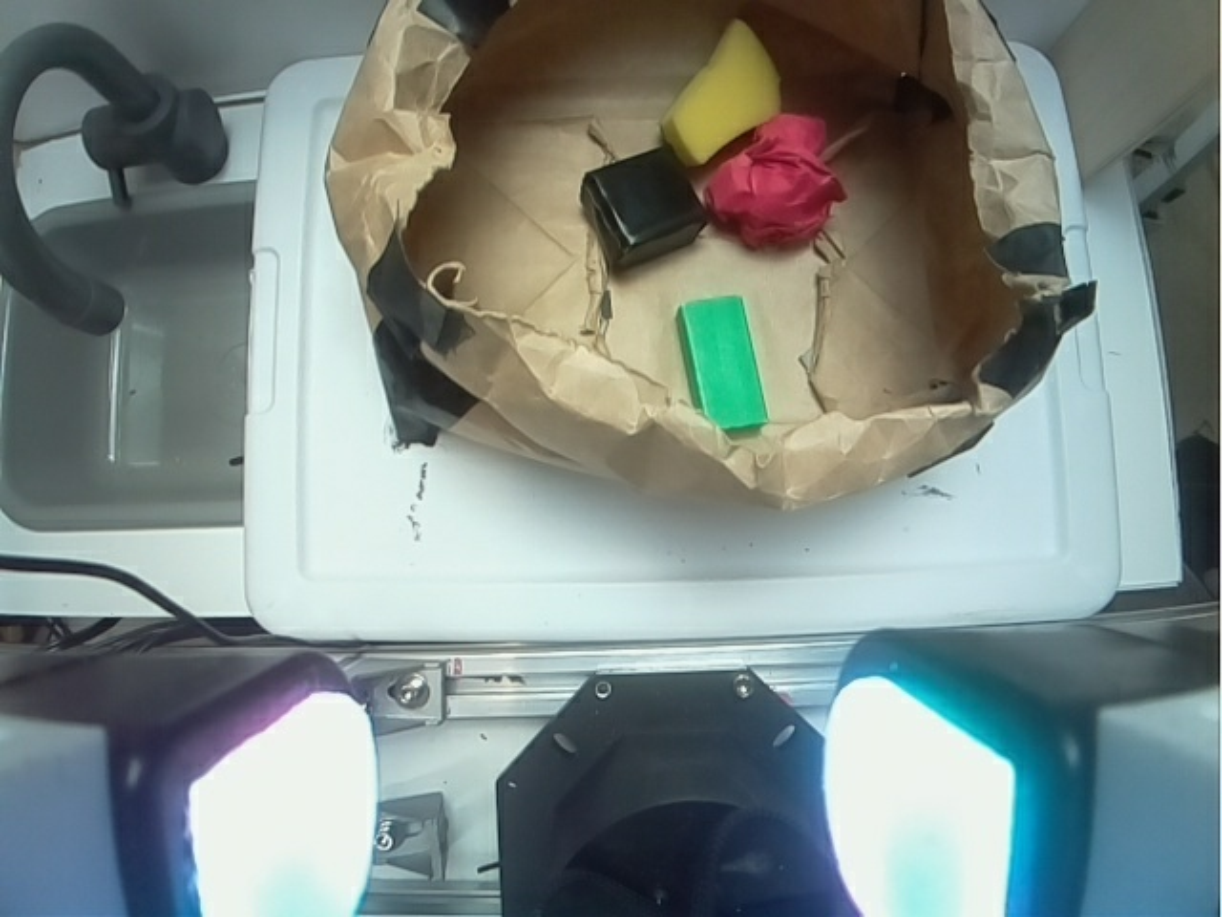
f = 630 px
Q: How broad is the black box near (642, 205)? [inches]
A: Probably around 1.9 inches.
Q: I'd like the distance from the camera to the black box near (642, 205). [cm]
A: 27.9 centimetres from the camera.
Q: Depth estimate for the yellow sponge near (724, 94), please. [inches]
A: Around 10.9 inches.
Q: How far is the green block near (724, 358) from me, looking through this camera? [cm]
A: Close to 28.5 centimetres.
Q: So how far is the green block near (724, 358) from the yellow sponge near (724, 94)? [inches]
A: About 4.7 inches, straight-line.
